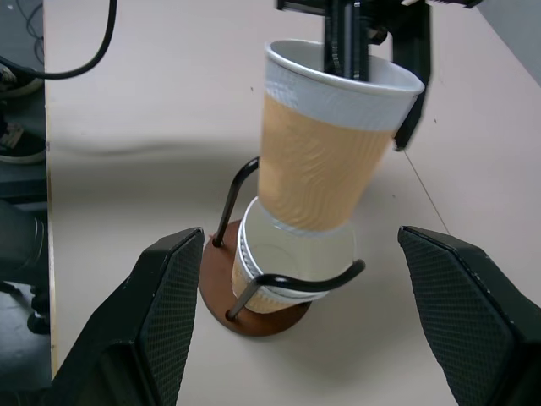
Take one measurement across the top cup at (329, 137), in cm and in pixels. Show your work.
Real size: about 5.8 cm
Endpoints: (263, 134), (389, 141)
Apparent size = sqrt((389 - 263)^2 + (141 - 134)^2) = 126 px
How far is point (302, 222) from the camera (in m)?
0.18
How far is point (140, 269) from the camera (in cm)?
7.2
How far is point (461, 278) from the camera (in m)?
0.07
